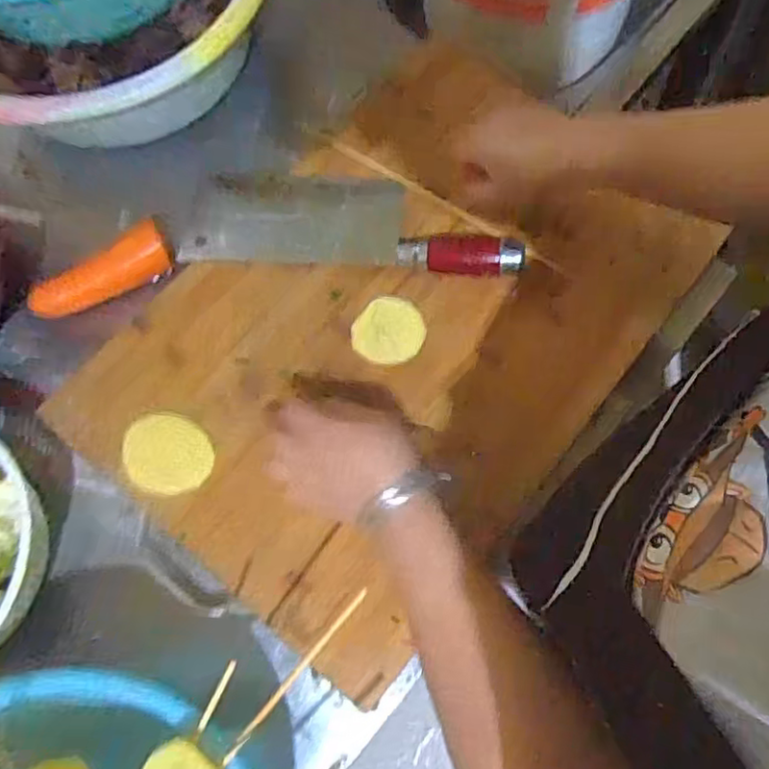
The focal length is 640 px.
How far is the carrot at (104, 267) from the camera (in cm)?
56.6
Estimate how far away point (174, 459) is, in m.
0.504
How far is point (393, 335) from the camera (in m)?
0.535
